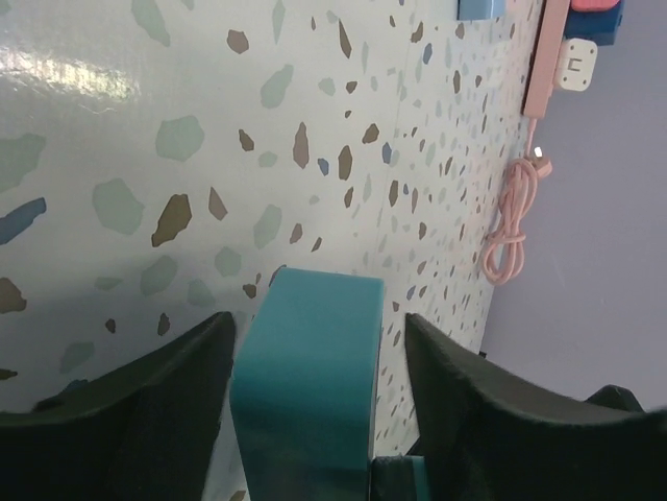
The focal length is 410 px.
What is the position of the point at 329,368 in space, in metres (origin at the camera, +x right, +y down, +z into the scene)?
(-0.002, 0.026, 0.093)

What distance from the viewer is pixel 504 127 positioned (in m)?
0.52

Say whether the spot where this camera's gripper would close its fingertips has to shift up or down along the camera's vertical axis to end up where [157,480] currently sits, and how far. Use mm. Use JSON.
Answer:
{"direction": "down", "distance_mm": 23}

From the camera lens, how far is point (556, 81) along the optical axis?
0.56 m

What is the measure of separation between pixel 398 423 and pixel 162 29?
16.14 inches

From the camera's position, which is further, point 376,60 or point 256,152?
point 376,60

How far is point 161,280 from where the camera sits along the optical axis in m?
0.14

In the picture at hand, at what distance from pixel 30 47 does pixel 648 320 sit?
31.95 inches

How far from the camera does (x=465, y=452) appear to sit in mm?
81

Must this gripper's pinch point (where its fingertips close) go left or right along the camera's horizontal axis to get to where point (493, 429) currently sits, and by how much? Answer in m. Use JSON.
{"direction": "right", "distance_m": 0.034}

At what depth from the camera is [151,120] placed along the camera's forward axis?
0.13m

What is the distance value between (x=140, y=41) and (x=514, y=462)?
5.45 inches

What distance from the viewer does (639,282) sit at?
25.54 inches

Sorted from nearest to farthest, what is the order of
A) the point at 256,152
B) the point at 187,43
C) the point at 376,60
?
the point at 187,43 → the point at 256,152 → the point at 376,60

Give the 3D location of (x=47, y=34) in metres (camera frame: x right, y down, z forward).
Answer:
(-0.072, -0.054, 0.099)

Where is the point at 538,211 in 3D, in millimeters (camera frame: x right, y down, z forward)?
(348, -74, 710)

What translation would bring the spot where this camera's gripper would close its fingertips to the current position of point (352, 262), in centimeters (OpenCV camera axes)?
(1.6, -1.9, 11.2)

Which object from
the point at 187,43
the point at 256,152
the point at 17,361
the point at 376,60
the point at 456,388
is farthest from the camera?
the point at 376,60

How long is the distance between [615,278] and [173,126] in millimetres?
741

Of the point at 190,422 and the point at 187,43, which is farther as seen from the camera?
the point at 187,43

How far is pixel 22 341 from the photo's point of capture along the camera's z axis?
110 mm

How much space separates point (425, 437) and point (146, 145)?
0.400 ft

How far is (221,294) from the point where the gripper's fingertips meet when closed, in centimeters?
4.7

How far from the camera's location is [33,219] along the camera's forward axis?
0.346 ft

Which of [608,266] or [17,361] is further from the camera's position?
[608,266]

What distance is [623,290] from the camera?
661mm

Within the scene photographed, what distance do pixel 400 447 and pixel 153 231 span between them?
41.5 cm
